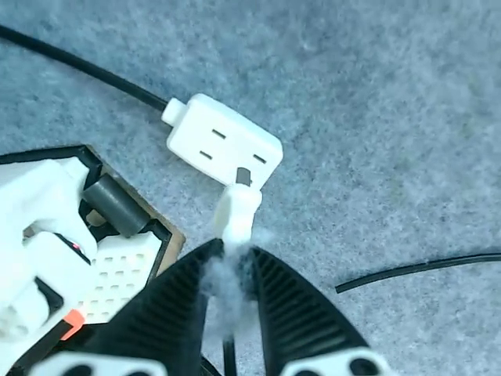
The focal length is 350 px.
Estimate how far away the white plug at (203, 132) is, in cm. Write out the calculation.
Real size ≈ 5.7 cm
Endpoints: (165, 109), (271, 173)
Size in pixels = sqrt((271 - 165)^2 + (173 - 109)^2) = 124 px
Distance = focal length * real size / size in pixels = 350 * 5.7 / 124 = 16.1 cm
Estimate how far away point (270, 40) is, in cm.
15.6
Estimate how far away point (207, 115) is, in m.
0.155
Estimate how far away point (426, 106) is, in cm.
16.9
